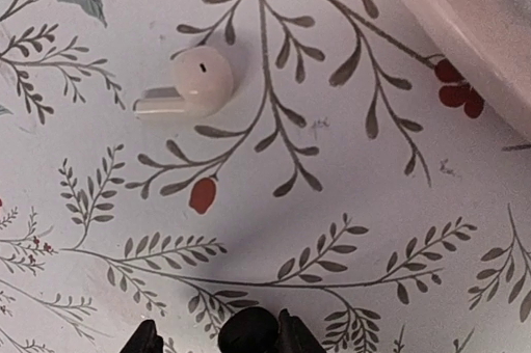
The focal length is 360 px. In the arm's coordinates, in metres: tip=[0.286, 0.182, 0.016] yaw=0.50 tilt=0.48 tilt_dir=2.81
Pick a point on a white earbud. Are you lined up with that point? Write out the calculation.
White earbud: pixel (204, 87)
Spot straight below the gripper: (225, 324)
Offset right in the picture ≈ -0.002 m
Offset up in the picture ≈ 0.068 m
Picture right, in the arm's axes = (cos(yaw), sin(yaw)) = (cos(0.50), sin(0.50)) = (0.878, 0.479)
Picture up, in the arm's axes = (-sin(yaw), cos(yaw)) = (-0.479, 0.878)
Move = offset right · picture right + offset up · picture up = -0.002 · (0.878, 0.479) + 0.068 · (-0.479, 0.878) = (-0.034, 0.059) m
Target = tip + move = (0.286, 0.182) + (-0.034, 0.059) = (0.252, 0.241) m
Distance to move = √((-0.034)² + 0.059²) = 0.068 m
Lined up (within 0.02 m)? 0.068 ≥ 0.02, so no
